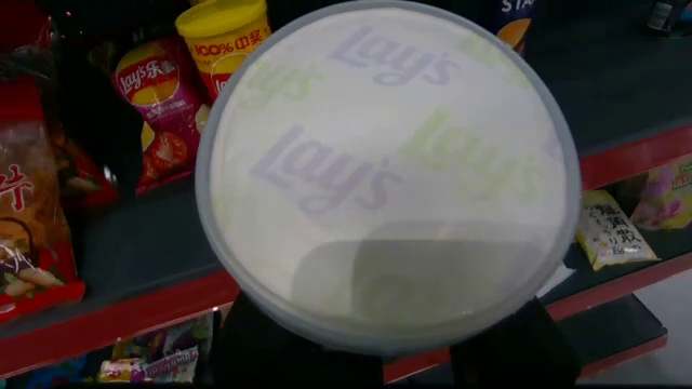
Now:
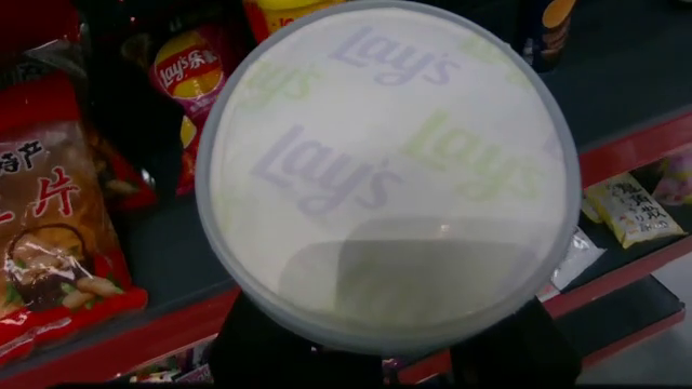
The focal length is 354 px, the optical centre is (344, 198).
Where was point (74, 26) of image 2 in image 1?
[45, 33]
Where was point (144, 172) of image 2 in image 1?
[106, 171]
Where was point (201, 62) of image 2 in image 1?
[158, 72]
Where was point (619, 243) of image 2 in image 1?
[590, 265]
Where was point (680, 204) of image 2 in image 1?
[657, 229]
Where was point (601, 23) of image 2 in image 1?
[568, 45]
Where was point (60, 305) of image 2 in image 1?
[3, 292]
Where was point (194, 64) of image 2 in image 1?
[151, 73]
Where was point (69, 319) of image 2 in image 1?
[13, 305]
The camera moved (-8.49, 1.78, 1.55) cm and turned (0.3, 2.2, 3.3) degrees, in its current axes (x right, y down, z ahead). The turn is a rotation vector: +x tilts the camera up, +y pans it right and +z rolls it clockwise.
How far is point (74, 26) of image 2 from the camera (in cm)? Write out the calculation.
In image 1: (45, 33)
Lens distortion: small
With the camera's turn undone = (45, 33) rotated by (-0.3, -2.2, -3.3) degrees = (12, 48)
Shift in x = 12 - 74 = -62 px
Pixels from centre = 12 - 344 = -332 px
Depth = (focal length * move right - pixels from centre * move ahead) / shift = (354 * (-8.49) - (-332) * 1.55) / (-62) = (-3005.46 - (-514.6)) / (-62) = -2490.86 / (-62) = 40.2 cm
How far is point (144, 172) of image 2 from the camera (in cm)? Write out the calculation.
In image 1: (106, 171)
Lens distortion: small
With the camera's turn undone = (106, 171) rotated by (-0.3, -2.2, -3.3) degrees = (85, 187)
Shift in x = 85 - 144 = -59 px
Pixels from centre = 85 - 344 = -259 px
Depth = (focal length * move right - pixels from centre * move ahead) / shift = (354 * (-8.49) - (-259) * 1.55) / (-59) = (-3005.46 - (-401.45)) / (-59) = -2604.01 / (-59) = 44.1 cm
